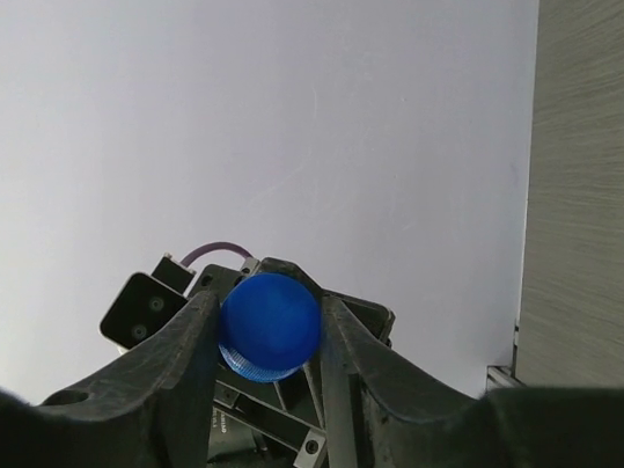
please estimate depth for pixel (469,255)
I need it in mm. 811
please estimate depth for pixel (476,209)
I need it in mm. 805
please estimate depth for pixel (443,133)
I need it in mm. 790
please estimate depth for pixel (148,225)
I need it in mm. 759
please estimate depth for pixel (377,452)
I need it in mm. 62
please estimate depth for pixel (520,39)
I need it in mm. 786
